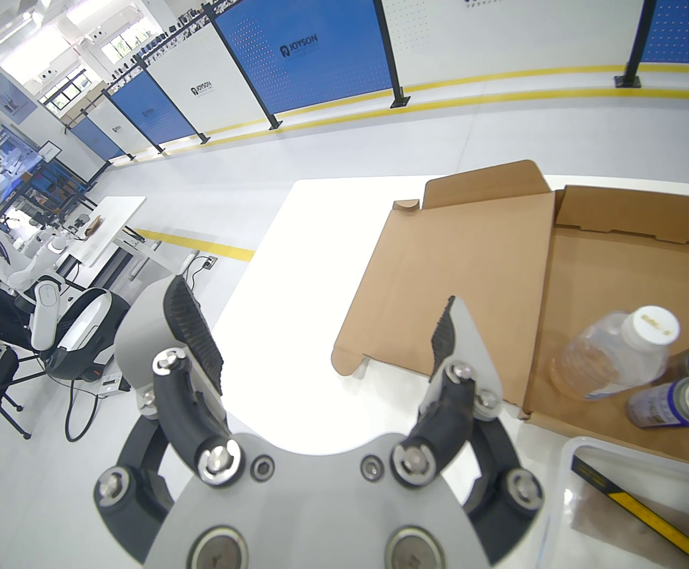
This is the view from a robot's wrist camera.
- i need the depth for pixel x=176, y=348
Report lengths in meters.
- around 0.088m
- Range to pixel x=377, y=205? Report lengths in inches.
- around 22.2in
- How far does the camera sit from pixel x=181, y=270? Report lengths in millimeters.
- around 2096mm
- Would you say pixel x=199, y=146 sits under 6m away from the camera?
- yep
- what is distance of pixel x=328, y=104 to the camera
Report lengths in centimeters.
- around 252.5cm
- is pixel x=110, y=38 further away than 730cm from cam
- nope
